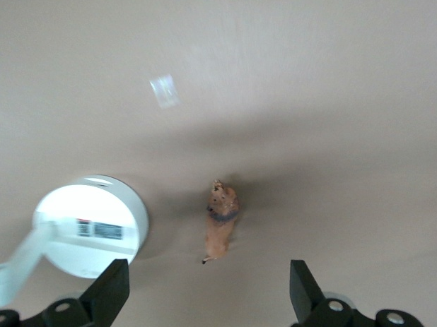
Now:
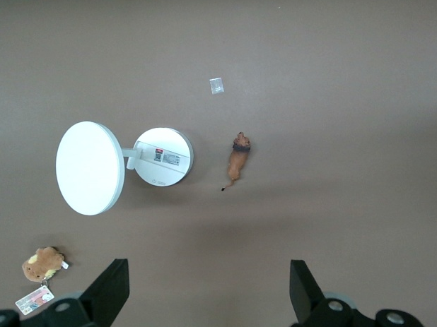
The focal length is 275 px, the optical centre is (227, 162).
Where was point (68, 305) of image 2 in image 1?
on the gripper
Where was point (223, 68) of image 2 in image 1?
[171, 56]
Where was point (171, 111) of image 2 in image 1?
[94, 146]
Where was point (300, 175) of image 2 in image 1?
[330, 224]
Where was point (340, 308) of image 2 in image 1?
on the gripper
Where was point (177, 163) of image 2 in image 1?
[119, 236]
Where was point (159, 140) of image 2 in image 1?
[79, 207]
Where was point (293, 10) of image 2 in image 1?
out of view
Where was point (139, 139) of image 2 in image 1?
[43, 208]
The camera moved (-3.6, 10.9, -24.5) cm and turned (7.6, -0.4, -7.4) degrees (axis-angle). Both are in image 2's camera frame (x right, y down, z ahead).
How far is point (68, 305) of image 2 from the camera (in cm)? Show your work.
In image 1: it moves with the camera, so can't triangulate
Depth ≈ 10.4 cm
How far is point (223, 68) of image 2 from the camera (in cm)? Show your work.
In image 1: (171, 56)
Lens distortion: small
Corrected for the turn = (171, 56) rotated by (-7.6, 0.4, 7.4) degrees = (187, 90)
Disparity in x = 187 − 223 = -36 px
Pixels from centre = 187 − 227 = -40 px
Depth = (focal length × move right − pixels from centre × move ahead) ÷ disparity = (275 × (-3.6) − (-40) × (-24.5)) ÷ (-36) = (-990 − 980) ÷ (-36) = -1970 ÷ (-36) = 54.7 cm
